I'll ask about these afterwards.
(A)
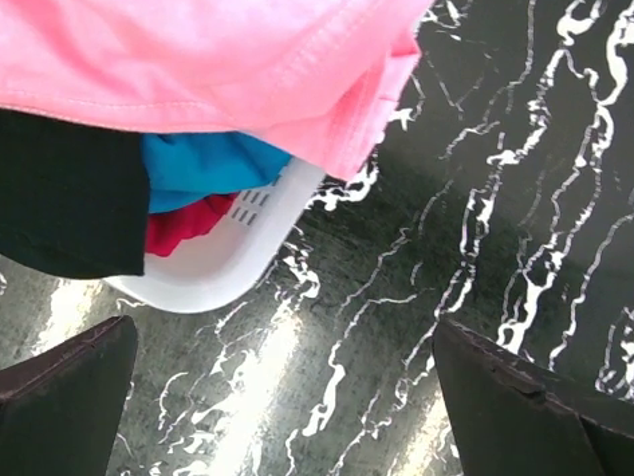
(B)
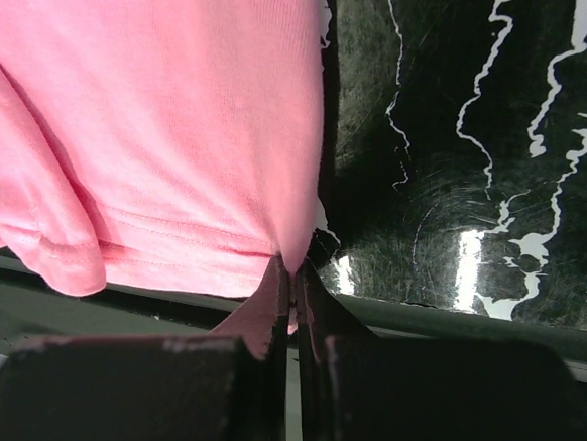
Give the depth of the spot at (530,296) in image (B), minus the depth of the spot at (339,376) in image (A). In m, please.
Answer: -0.221
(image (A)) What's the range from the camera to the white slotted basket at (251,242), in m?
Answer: 0.222
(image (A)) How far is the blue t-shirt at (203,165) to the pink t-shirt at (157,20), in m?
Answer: 0.066
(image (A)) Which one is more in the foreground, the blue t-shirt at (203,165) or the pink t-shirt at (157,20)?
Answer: pink t-shirt
